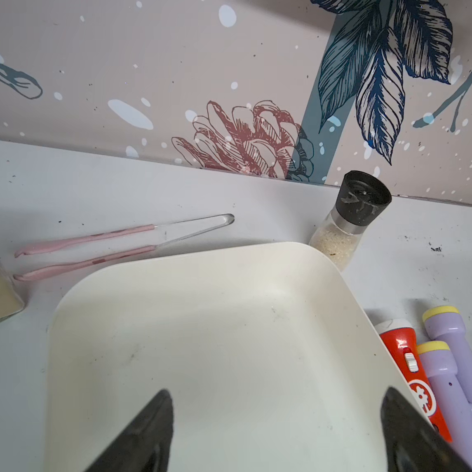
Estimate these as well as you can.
If the jaws kept going straight ahead, would they pass within 0.05 m of the empty tray at (224,321)?
Answer:
no
How far must the jaws travel forward to reach the level of the empty tray at (224,321)? Use m.
Answer:
~0.171 m
